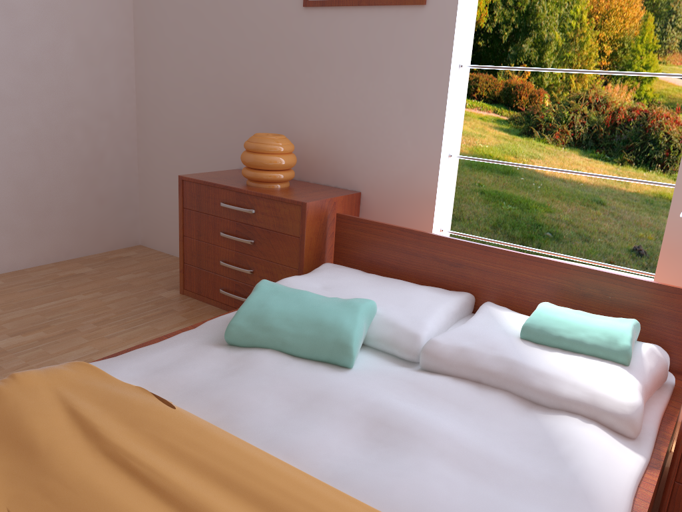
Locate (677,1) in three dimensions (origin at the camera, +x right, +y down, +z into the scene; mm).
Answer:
(2087, -1579, 3661)

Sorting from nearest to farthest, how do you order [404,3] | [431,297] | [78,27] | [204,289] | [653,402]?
[653,402], [431,297], [404,3], [204,289], [78,27]

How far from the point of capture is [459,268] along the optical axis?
7.52ft

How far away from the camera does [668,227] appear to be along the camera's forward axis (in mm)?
2070

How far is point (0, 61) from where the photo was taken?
296 centimetres

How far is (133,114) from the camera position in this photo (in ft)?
11.9

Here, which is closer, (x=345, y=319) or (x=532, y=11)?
(x=345, y=319)

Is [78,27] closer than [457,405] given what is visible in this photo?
No

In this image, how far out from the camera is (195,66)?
10.7ft

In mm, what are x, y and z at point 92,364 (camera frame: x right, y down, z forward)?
(-694, 302, 1647)

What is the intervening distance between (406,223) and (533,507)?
1623 millimetres

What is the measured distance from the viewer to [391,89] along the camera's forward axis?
260 centimetres

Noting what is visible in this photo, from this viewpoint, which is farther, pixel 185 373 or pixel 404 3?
pixel 404 3

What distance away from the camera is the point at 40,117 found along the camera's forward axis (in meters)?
3.18

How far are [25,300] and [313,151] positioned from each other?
1574 millimetres

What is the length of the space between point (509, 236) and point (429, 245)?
91.9 inches

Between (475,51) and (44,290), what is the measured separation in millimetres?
3243

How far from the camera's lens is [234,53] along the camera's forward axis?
309 centimetres

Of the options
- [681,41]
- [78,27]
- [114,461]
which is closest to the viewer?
[114,461]

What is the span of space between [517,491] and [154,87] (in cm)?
308

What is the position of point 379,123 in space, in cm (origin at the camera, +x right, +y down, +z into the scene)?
(18, -60, 266)

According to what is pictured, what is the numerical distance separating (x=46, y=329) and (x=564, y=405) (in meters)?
2.13

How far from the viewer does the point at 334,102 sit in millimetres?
2786
